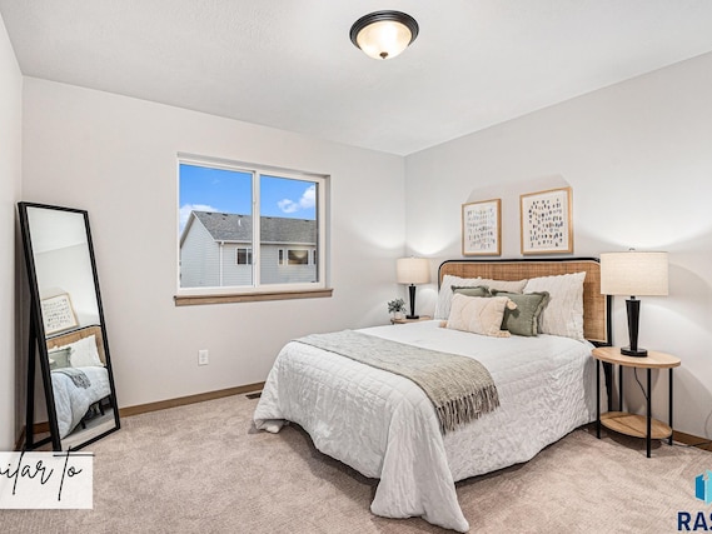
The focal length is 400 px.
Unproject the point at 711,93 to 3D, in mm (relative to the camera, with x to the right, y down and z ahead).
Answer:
(2200, -1078, 2598)

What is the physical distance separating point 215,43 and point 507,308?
2635 mm

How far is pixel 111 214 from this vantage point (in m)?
3.00

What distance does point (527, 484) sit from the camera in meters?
2.15

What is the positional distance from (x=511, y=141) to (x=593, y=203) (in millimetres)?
938

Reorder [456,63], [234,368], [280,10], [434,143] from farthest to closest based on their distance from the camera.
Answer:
[434,143] > [234,368] > [456,63] > [280,10]

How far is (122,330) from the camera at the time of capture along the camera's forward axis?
3035 millimetres

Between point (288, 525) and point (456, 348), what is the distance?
54.1 inches

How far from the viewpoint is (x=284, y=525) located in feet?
5.89

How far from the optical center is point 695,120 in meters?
2.66

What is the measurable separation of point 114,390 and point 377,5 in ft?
9.75

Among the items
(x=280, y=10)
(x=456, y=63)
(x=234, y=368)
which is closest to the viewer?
(x=280, y=10)

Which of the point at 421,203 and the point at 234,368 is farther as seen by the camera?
the point at 421,203

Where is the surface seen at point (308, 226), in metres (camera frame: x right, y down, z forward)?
(-0.51, -0.43, 4.29)

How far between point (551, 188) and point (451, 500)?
265 cm

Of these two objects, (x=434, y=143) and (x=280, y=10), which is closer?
(x=280, y=10)

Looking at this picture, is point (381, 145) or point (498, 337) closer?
point (498, 337)

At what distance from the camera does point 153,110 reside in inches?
125

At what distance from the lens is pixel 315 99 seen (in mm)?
3199

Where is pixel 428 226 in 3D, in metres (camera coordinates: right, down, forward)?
(0.81, -0.45, 4.55)

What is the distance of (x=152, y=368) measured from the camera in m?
3.17

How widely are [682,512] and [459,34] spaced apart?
8.72 feet

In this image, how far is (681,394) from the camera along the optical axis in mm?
2734
